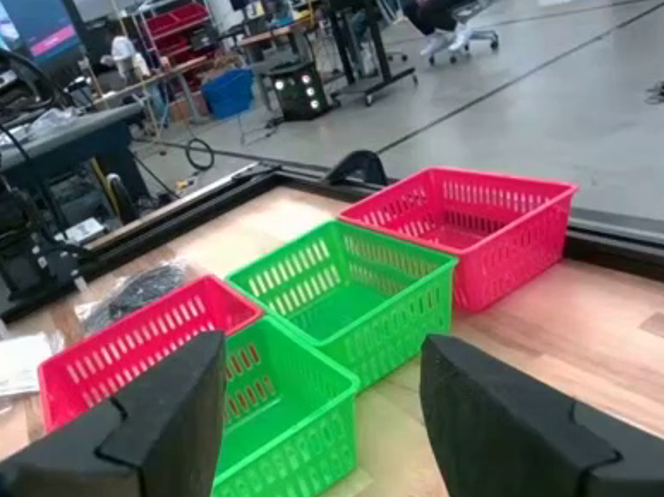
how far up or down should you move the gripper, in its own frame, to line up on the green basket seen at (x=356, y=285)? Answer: Down: 0.135 m.
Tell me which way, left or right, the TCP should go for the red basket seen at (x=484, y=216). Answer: right
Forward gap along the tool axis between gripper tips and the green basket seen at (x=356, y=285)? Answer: Approx. 0.342 m.
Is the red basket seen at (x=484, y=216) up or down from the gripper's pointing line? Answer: Down.
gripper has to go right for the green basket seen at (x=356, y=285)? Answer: yes
